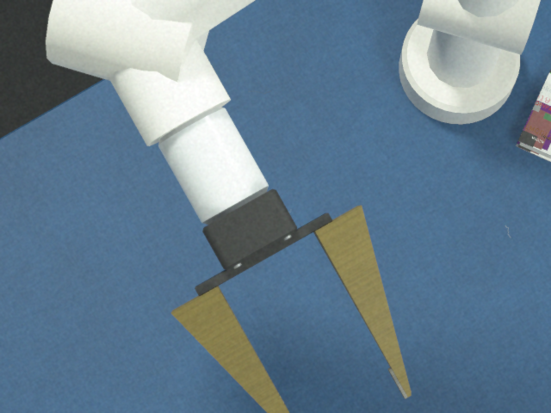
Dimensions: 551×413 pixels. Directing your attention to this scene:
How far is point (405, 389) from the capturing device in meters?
0.932

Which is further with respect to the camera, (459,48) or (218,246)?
(459,48)

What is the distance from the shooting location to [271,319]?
4.127 feet

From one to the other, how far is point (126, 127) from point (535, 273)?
364mm

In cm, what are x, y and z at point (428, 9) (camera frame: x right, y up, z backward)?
(11.4, 14.6, -114.7)

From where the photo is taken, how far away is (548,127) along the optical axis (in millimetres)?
1295

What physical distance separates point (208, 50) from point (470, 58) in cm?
23.7

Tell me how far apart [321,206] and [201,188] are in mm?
382

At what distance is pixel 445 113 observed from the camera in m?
1.285

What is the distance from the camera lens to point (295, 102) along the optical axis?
1.313 m

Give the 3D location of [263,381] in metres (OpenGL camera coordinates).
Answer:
(-0.007, -0.105, -0.925)

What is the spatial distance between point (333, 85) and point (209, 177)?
42.6 cm

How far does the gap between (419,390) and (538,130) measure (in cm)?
24.2

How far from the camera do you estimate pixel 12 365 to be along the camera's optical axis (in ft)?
4.080

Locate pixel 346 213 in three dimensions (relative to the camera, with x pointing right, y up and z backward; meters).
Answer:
(0.042, -0.004, -0.922)

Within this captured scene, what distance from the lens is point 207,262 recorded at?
1.271 m

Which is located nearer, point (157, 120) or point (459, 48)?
point (157, 120)

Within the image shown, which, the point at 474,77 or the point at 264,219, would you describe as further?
the point at 474,77

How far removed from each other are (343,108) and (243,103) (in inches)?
3.38

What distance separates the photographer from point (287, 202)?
1287 mm

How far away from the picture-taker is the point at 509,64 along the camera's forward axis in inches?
50.74
